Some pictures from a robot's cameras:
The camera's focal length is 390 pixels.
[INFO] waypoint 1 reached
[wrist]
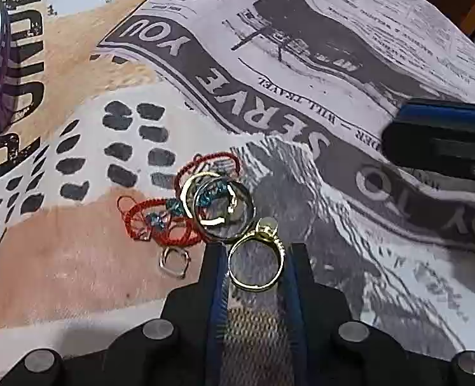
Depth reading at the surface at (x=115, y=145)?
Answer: around 14.0cm
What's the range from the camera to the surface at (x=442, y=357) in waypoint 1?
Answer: around 9.8cm
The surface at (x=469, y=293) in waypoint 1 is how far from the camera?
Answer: around 11.2cm
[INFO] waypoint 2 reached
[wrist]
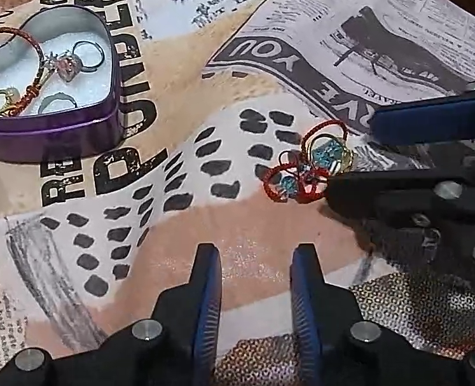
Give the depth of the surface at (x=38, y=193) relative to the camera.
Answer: around 17.9cm
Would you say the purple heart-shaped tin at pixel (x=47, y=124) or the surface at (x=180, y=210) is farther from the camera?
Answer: the purple heart-shaped tin at pixel (x=47, y=124)
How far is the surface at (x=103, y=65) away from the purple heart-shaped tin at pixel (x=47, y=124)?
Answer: around 4.7cm
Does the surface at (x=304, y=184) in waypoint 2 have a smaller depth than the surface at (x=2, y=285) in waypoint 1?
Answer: nope
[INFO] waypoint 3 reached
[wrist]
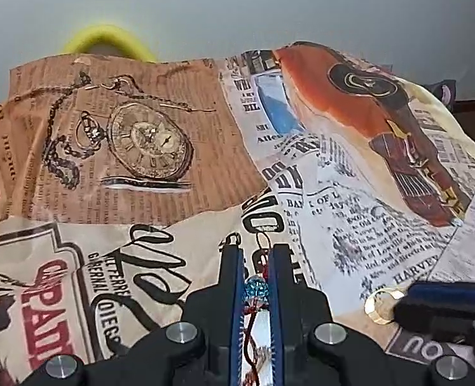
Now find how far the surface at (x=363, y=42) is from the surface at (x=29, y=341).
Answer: around 164.7cm
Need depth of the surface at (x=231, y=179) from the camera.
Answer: around 55.4cm
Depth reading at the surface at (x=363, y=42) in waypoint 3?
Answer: around 153.3cm
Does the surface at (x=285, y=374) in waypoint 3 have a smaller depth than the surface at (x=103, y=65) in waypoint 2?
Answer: yep
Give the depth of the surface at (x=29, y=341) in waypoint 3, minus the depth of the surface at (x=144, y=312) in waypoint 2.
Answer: 12.6cm
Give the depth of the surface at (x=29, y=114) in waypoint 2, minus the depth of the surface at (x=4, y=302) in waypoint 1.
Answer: 7.0cm
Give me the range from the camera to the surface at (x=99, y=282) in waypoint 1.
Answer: around 11.3cm
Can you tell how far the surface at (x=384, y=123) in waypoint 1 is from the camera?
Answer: around 17.5cm
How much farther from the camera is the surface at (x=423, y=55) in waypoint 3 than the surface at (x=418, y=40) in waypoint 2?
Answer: 140.1cm
